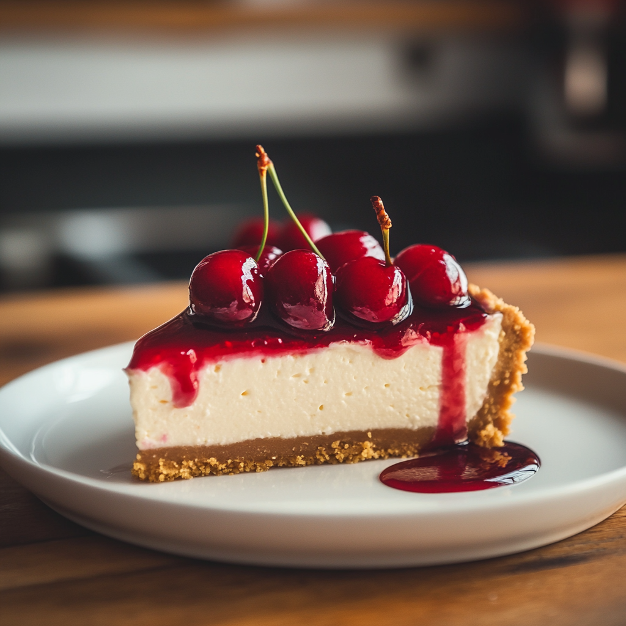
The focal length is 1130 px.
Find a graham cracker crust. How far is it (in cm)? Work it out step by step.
Pixel: (358, 441)
Edge pixels: (136, 475), (524, 372)
Size in the image = √((524 - 136)² + (475 - 372)²) = 401 px
Real size ≈ 11.9 cm
Depth = focal length × real size / size in the image = 1130 × 11.9 / 401 = 33.5 cm
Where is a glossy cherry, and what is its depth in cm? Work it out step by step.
Pixel: (302, 290)
Edge pixels: (285, 252), (318, 330)
Size in the image = √((318 - 285)² + (330 - 252)²) = 85 px
Real size ≈ 2.4 cm
Depth = focal length × real size / size in the image = 1130 × 2.4 / 85 = 31.9 cm
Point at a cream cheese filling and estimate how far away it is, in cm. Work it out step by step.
Pixel: (309, 393)
Edge pixels: (133, 416), (494, 365)
Size in the image = √((494 - 133)² + (416 - 365)²) = 365 px
Real size ≈ 10.6 cm
Depth = focal length × real size / size in the image = 1130 × 10.6 / 365 = 32.8 cm
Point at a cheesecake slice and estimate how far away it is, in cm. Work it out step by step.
Pixel: (323, 389)
Edge pixels: (132, 411), (524, 367)
Size in the image = √((524 - 132)² + (411 - 367)²) = 394 px
Real size ≈ 11.5 cm
Depth = focal length × real size / size in the image = 1130 × 11.5 / 394 = 33.0 cm
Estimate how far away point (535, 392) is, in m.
0.374
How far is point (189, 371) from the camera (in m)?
0.318
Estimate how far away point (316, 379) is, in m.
0.328
